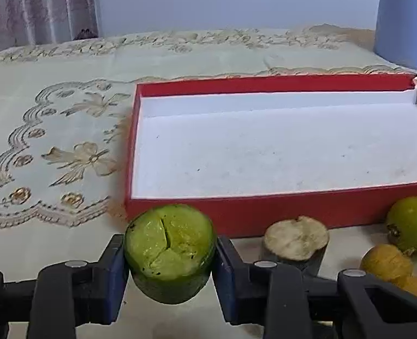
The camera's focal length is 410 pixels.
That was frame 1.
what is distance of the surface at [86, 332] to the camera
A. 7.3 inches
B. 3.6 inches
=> A. 7.3 inches
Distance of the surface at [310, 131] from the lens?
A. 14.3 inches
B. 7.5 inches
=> A. 14.3 inches
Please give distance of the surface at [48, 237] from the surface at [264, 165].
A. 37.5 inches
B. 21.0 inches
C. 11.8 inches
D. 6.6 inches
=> D. 6.6 inches
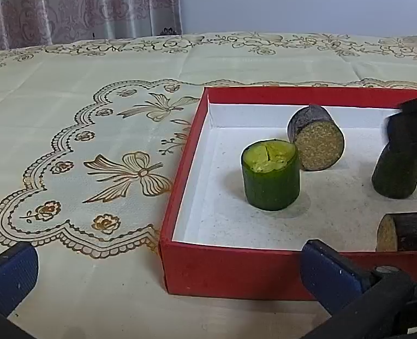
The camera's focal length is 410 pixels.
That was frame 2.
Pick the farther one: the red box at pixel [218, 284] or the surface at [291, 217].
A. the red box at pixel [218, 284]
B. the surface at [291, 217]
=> B. the surface at [291, 217]
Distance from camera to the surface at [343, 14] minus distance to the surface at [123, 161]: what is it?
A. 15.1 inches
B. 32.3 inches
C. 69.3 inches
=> B. 32.3 inches
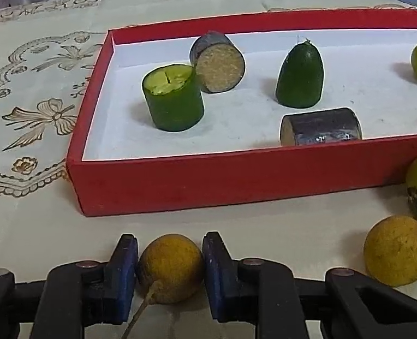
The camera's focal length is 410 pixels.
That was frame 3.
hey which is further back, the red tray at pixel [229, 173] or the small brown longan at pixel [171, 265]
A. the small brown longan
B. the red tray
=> B. the red tray
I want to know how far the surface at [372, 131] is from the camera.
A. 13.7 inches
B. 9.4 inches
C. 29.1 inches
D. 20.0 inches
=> B. 9.4 inches
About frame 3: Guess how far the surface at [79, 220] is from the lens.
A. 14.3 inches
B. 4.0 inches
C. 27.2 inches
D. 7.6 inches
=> D. 7.6 inches
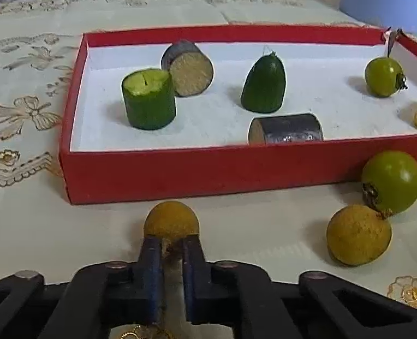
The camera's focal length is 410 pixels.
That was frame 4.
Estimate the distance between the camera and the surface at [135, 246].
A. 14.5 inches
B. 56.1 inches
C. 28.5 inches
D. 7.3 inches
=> D. 7.3 inches
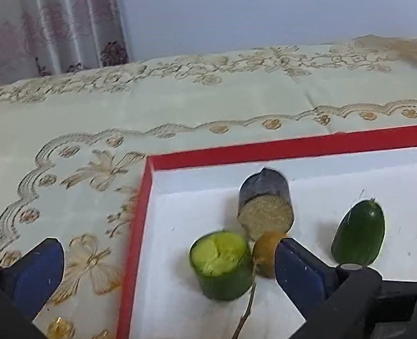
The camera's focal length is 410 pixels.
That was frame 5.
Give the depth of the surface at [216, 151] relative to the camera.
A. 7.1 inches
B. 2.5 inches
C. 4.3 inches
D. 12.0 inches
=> D. 12.0 inches
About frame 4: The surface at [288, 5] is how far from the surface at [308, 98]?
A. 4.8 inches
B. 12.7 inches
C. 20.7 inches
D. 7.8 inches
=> B. 12.7 inches
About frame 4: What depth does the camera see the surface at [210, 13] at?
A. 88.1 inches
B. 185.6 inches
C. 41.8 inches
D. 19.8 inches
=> D. 19.8 inches
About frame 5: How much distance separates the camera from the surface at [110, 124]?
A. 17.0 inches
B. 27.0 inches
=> A. 17.0 inches
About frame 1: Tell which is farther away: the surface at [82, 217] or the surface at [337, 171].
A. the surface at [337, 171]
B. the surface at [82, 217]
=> A. the surface at [337, 171]
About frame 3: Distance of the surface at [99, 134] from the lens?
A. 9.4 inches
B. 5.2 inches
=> A. 9.4 inches
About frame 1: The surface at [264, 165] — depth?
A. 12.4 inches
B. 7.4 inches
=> A. 12.4 inches
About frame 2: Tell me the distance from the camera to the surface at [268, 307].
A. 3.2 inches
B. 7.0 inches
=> B. 7.0 inches
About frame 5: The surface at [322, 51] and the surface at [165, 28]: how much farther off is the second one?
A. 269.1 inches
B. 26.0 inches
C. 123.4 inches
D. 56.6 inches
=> B. 26.0 inches
